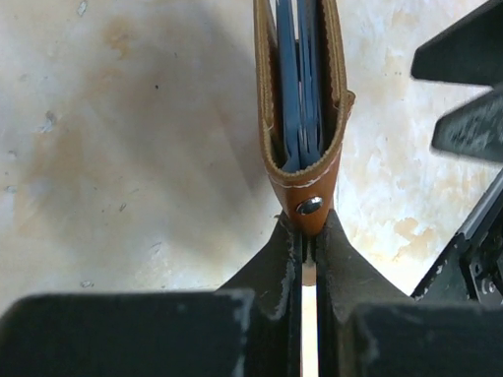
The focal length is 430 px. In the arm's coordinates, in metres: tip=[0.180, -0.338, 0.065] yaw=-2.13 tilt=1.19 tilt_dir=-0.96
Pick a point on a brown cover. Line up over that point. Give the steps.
Brown cover: pixel (305, 184)
Where the gripper would land: (225, 220)
Error right in the picture: about -0.041 m (measured in the arm's xy plane; from this camera angle, the point appears right of the landing spot)
Error up in the picture: about 0.005 m
Picture right, in the arm's axes = (cos(yaw), sin(yaw)) = (cos(-2.13), sin(-2.13)) = (-0.531, -0.848)
Picture up, in the arm's axes = (-sin(yaw), cos(yaw)) = (0.848, -0.531)
Move = error right * picture right + error up * picture up = -0.041 * (-0.531, -0.848) + 0.005 * (0.848, -0.531) = (0.026, 0.032) m
New position = tip + move = (0.180, -0.338) + (0.026, 0.032) = (0.206, -0.306) m
Distance to move = sqrt(0.026^2 + 0.032^2) = 0.041 m
Lined up before the move (within 0.02 m)? 0.041 >= 0.02, so no
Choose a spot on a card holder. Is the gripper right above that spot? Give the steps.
Card holder: pixel (299, 157)
Where the gripper would land: (225, 220)
Error right in the picture: about -0.037 m (measured in the arm's xy plane; from this camera angle, the point appears right of the landing spot)
Error up in the picture: about 0.012 m
Picture right, in the arm's axes = (cos(yaw), sin(yaw)) = (cos(-2.13), sin(-2.13)) = (-0.531, -0.848)
Picture up, in the arm's axes = (-sin(yaw), cos(yaw)) = (0.848, -0.531)
Move = error right * picture right + error up * picture up = -0.037 * (-0.531, -0.848) + 0.012 * (0.848, -0.531) = (0.030, 0.025) m
New position = tip + move = (0.180, -0.338) + (0.030, 0.025) = (0.210, -0.313) m
Distance to move = sqrt(0.030^2 + 0.025^2) = 0.039 m
Lined up (within 0.02 m)? 0.039 >= 0.02, so no
